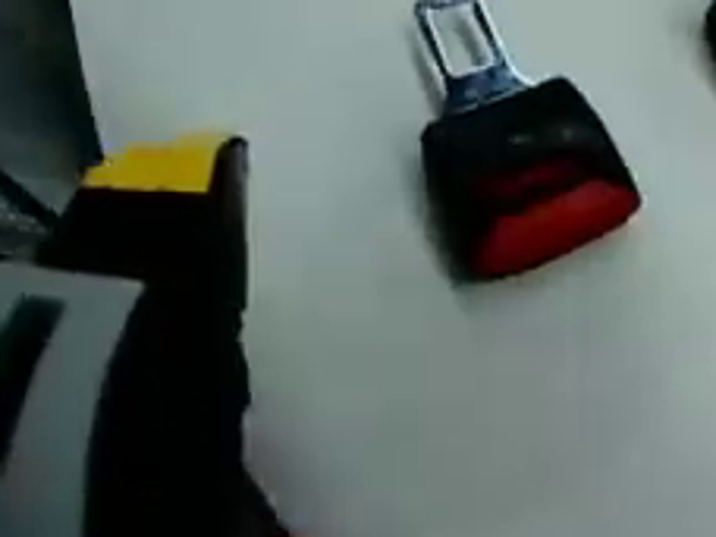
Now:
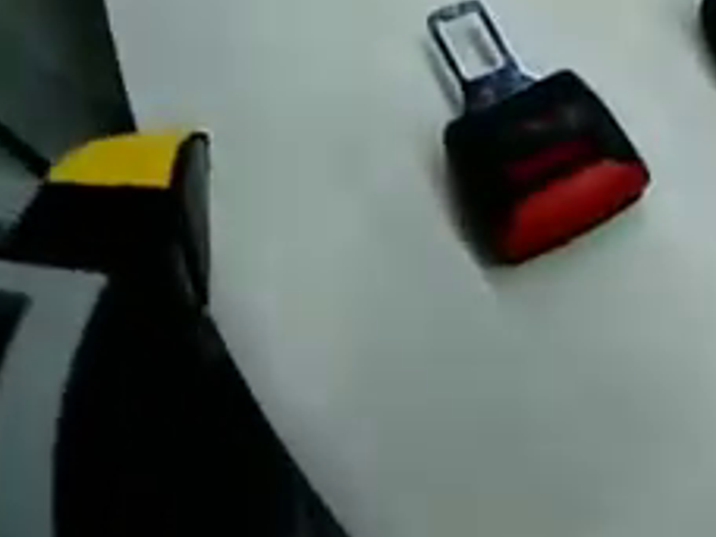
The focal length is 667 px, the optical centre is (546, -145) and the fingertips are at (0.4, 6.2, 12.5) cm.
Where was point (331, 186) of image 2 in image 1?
[300, 184]
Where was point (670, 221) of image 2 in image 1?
[661, 243]
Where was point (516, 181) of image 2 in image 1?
[498, 195]
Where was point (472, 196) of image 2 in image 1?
[449, 206]
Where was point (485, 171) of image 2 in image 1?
[465, 180]
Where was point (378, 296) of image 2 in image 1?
[339, 305]
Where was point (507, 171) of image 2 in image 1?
[489, 183]
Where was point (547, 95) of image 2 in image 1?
[538, 103]
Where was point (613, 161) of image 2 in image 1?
[604, 182]
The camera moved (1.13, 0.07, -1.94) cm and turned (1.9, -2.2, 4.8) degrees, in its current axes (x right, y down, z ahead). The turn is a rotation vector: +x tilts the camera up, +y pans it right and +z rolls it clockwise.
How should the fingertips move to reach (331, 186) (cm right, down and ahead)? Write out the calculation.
Match in image 1: (300, 184)
Lens distortion: large, but it has little effect on this depth
Corrected for the turn = (300, 184) rotated by (-1.9, 2.2, -4.8) degrees = (354, 226)
Disparity in y = 226 - 186 = 40 px
Pixels from centre = 226 - (-145) = 371 px
Depth = (focal length * move down - pixels from centre * move ahead) / disparity = (667 * 0.07 - 371 * (-1.94)) / 40 = (46.69 - (-719.74)) / 40 = 766.43 / 40 = 19.2 cm
Right of the camera ~ -7.1 cm
Down from the camera ~ 10.9 cm
From the fingertips = (right, down, depth) - fingertips = (-7.1, 10.9, 19.2) - (0.4, 6.2, 12.5) = (-7.5, 4.7, 6.7) cm
Between the fingers? no
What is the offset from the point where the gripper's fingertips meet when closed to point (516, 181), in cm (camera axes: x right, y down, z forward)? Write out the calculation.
Match in image 1: (498, 195)
Lens distortion: large, but it has little effect on this depth
Corrected for the turn = (498, 195) rotated by (-1.9, 2.2, -4.8) degrees = (553, 225)
Disparity in y = 225 - 181 = 44 px
Pixels from centre = 225 - (-145) = 370 px
Depth = (focal length * move down - pixels from centre * move ahead) / disparity = (667 * 0.07 - 370 * (-1.94)) / 44 = (46.69 - (-717.8)) / 44 = 764.49 / 44 = 17.4 cm
Right of the camera ~ -0.9 cm
Down from the camera ~ 9.3 cm
From the fingertips = (right, down, depth) - fingertips = (-0.9, 9.3, 17.4) - (0.4, 6.2, 12.5) = (-1.3, 3.1, 4.9) cm
Between the fingers? no
